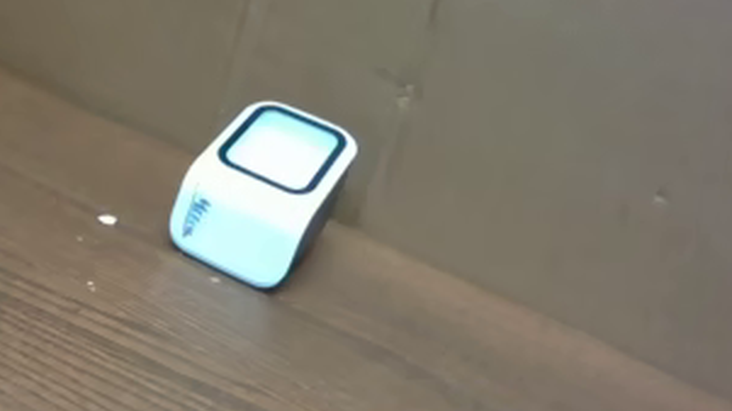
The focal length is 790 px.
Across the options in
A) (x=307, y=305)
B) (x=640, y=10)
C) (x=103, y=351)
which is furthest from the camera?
(x=640, y=10)

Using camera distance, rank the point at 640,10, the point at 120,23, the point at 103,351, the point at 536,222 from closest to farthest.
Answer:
the point at 103,351
the point at 640,10
the point at 536,222
the point at 120,23

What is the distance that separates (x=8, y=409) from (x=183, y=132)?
39.3 centimetres

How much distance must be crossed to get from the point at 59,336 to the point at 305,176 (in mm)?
201

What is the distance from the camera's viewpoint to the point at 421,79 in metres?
0.628

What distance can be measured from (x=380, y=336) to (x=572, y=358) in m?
0.153

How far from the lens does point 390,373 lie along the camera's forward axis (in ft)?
1.605

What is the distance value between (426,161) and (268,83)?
0.146m

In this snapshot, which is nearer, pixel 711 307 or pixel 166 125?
pixel 711 307

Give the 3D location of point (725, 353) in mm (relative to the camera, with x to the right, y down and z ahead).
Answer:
(248, 104, 619)

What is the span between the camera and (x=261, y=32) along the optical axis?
2.145ft

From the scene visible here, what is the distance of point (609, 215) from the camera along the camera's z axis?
2.022 ft

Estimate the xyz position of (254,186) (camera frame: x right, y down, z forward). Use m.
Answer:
(-0.074, -0.013, 0.513)

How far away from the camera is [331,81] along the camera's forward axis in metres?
0.648

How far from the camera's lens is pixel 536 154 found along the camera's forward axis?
2.033ft

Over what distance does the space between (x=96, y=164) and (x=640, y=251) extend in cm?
41.3

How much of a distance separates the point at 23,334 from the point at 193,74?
0.345 metres

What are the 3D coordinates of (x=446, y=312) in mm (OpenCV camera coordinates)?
(54, 77, 591)

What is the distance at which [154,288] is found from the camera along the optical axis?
476 millimetres

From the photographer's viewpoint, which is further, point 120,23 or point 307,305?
point 120,23

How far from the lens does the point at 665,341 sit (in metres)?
0.628

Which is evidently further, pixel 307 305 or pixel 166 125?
pixel 166 125

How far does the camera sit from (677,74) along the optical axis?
0.582 meters
